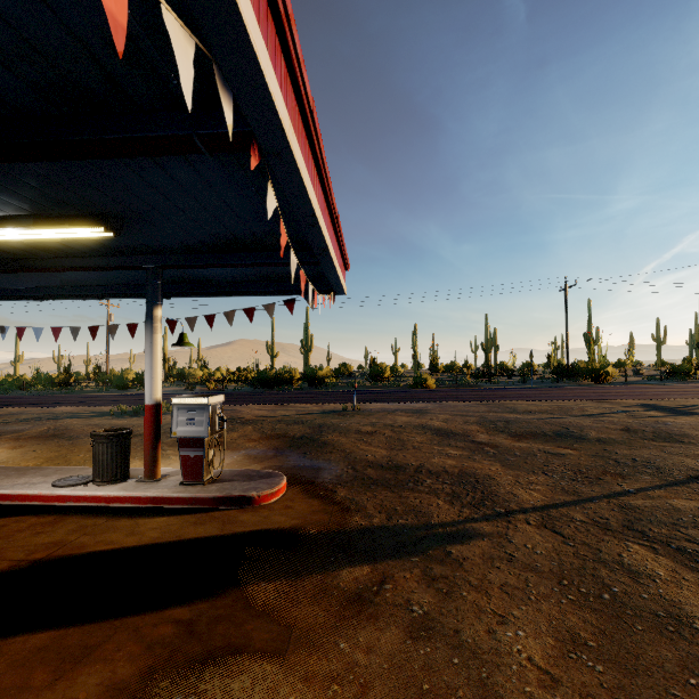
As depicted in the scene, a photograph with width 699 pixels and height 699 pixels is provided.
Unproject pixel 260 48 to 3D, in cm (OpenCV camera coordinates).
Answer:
(-52, -175, 214)

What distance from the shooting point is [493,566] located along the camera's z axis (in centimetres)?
401

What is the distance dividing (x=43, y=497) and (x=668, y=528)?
9.29m

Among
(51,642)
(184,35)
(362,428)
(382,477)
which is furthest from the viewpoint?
(362,428)

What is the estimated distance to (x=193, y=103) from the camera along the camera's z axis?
9.38 ft

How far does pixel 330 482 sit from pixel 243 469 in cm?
177

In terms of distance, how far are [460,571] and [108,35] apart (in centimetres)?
536

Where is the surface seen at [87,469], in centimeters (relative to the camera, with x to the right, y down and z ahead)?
(-529, 242, 730)

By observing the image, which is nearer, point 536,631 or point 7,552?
point 536,631

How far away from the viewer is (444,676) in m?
2.64

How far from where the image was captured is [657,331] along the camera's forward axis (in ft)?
168

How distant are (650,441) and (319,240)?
9.64m

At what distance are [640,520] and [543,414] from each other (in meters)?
8.46

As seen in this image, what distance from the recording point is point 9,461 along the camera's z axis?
27.8 feet

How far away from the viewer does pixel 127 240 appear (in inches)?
232

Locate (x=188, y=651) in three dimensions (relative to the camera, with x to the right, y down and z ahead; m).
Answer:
(-1.28, 2.40, 2.86)

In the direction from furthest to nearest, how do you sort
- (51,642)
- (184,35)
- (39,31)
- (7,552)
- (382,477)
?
(382,477) > (7,552) > (51,642) > (39,31) > (184,35)

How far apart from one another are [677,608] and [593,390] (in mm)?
20737

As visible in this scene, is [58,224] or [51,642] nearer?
[51,642]

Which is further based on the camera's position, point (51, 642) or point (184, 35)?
point (51, 642)

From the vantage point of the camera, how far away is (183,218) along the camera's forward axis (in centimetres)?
506

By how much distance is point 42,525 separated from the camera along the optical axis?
5.17 metres

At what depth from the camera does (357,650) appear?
2.90 m
